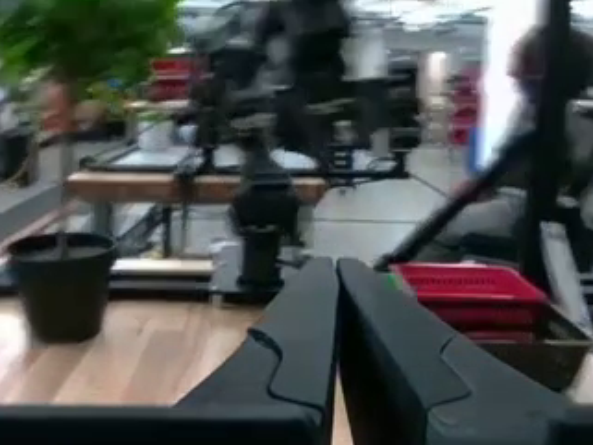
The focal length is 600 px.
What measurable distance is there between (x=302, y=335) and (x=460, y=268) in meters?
0.705

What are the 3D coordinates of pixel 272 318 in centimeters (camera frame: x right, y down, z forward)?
(-0.3, 1.3, 8.0)

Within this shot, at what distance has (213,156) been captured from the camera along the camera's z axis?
77.48 inches

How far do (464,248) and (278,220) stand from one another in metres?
0.272

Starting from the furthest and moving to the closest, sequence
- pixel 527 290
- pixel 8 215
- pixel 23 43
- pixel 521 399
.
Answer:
pixel 8 215 > pixel 527 290 > pixel 23 43 > pixel 521 399

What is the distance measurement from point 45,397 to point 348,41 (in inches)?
18.02

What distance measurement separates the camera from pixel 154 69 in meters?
0.635

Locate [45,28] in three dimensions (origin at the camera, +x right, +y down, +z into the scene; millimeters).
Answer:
(-235, -181, 543)

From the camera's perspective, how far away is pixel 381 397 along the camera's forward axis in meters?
0.077

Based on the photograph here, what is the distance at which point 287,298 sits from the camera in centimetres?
8.7

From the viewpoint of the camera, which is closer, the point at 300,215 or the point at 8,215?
the point at 300,215

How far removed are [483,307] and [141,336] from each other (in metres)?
0.385

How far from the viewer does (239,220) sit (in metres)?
0.792

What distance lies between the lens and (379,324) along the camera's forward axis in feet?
0.259

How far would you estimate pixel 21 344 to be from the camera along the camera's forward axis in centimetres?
65.2

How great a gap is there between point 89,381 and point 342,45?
1.391 feet

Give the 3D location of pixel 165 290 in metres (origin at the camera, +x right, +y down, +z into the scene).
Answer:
(-0.174, 0.090, 0.799)

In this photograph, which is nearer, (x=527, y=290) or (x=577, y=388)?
(x=577, y=388)

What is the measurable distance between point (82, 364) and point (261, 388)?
0.605 m

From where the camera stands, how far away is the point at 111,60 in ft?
1.925

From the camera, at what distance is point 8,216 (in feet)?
15.298

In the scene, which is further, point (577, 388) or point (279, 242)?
point (279, 242)

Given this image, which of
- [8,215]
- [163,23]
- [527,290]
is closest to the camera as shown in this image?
[163,23]
